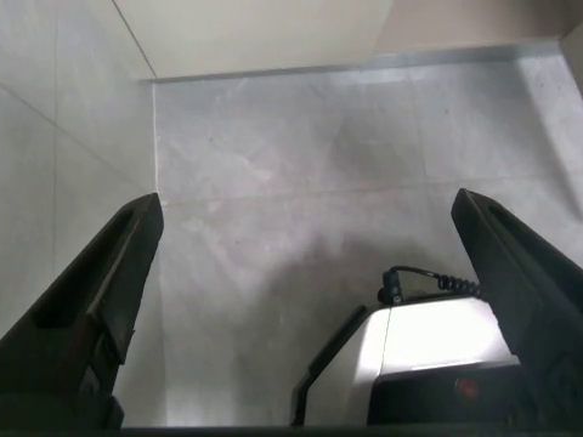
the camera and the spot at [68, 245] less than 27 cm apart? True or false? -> false
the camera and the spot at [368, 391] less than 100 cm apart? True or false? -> true
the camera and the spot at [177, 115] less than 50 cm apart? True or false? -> false
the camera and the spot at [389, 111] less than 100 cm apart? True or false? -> true
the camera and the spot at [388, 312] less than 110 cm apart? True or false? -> true
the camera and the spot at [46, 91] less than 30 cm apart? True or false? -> false
